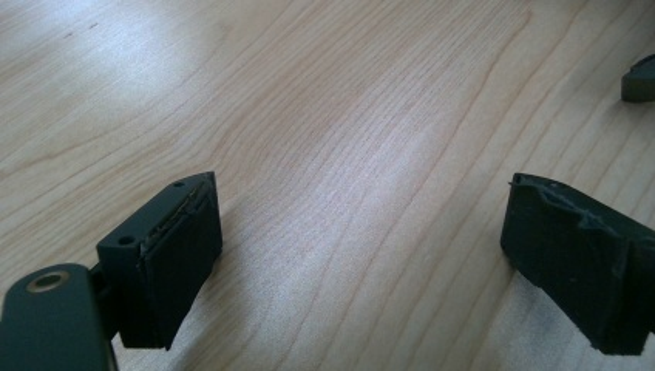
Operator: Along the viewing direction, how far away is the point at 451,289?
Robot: Approx. 9.1 centimetres
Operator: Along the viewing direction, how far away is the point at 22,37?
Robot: Approx. 13.8 centimetres
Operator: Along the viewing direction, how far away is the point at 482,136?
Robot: Approx. 11.3 centimetres
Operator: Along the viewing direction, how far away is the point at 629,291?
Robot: Approx. 5.6 centimetres
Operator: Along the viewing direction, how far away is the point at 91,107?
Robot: Approx. 12.2 centimetres
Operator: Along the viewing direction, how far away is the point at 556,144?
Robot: Approx. 11.2 centimetres
